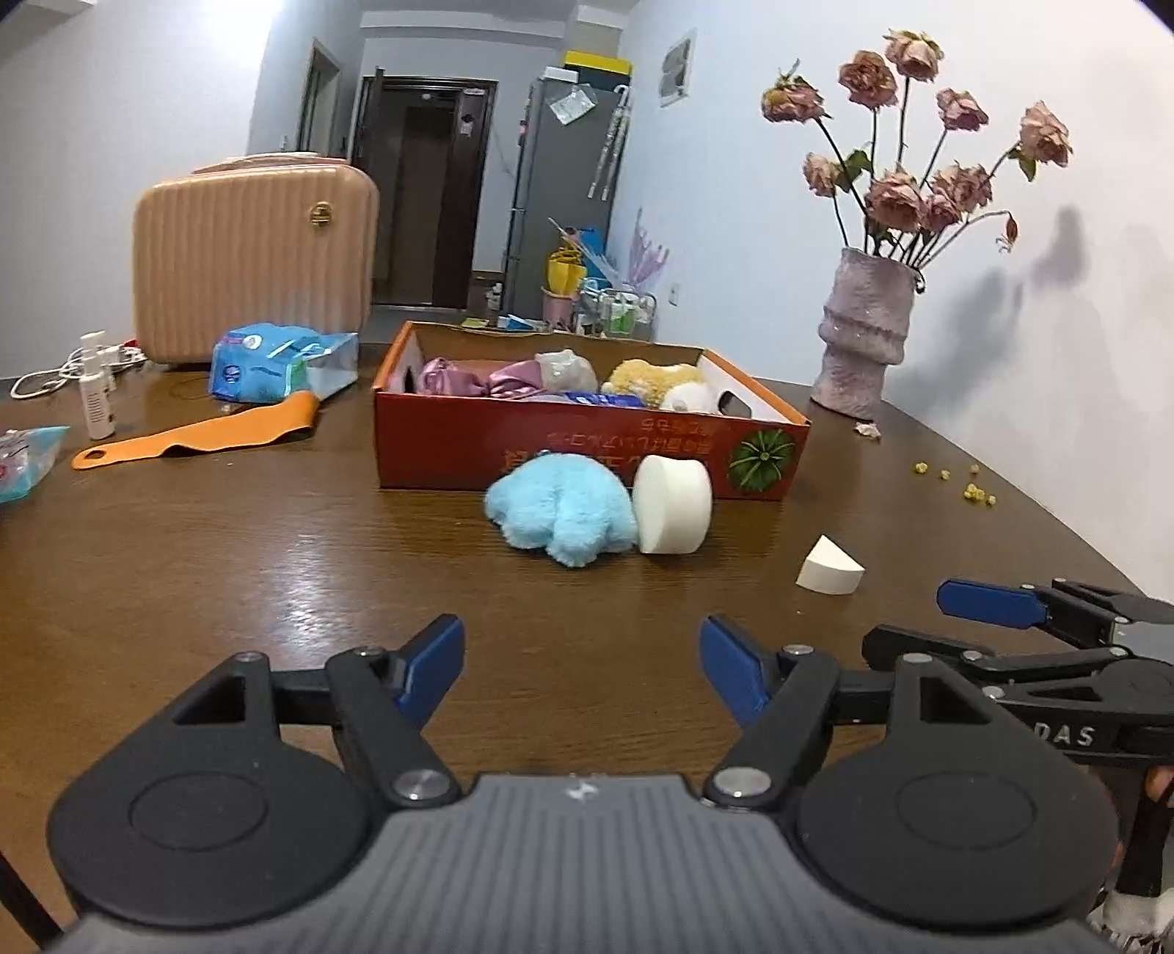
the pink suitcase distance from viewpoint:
48.9 cm.
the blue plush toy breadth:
8.3 cm.
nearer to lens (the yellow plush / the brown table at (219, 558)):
The brown table.
